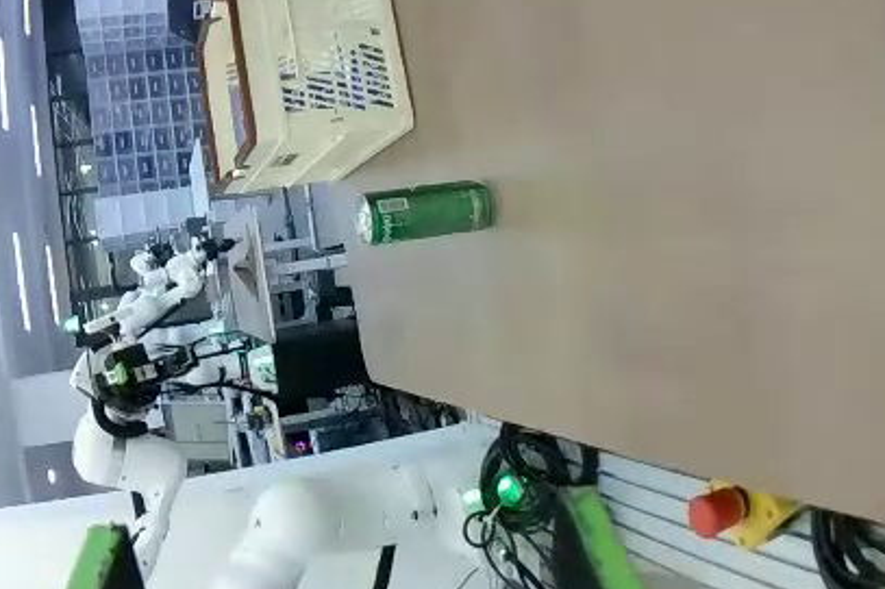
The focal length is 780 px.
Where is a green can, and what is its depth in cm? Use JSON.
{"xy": [422, 211], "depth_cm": 77.4}
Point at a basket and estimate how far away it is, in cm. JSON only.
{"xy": [307, 92], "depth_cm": 93.5}
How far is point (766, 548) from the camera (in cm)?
62.2
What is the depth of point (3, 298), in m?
5.054
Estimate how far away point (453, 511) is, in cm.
107.9
